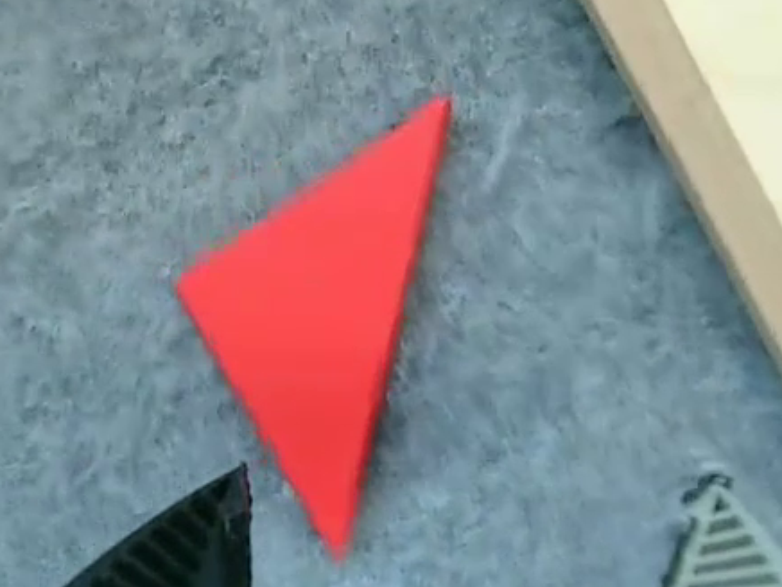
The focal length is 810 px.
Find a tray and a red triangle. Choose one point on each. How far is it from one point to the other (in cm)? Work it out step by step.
Tray: pixel (718, 194), depth ≈ 14.4 cm
Red triangle: pixel (323, 320), depth ≈ 16.3 cm
Offset across the image ≈ 7.2 cm
Depth offset = 16.3 - 14.4 = 1.9 cm
Distance = √(offset across the image² + depth offset²) = √(7.2² + 1.9²) = 7.4 cm
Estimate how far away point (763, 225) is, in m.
0.14
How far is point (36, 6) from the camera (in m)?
0.18
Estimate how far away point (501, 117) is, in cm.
15.8
